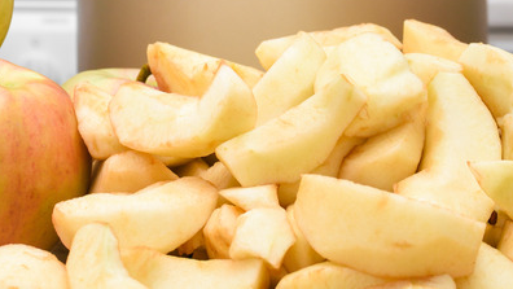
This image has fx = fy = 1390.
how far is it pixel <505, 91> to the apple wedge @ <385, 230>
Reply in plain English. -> Roughly 9.4 cm.
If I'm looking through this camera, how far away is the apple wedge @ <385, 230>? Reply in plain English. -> Close to 49.6 cm.
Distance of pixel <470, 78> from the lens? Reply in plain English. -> Approximately 56.3 cm.
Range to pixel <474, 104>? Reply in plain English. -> It's about 55.0 cm away.
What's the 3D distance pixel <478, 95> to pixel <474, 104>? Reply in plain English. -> Estimated: 1.1 cm.
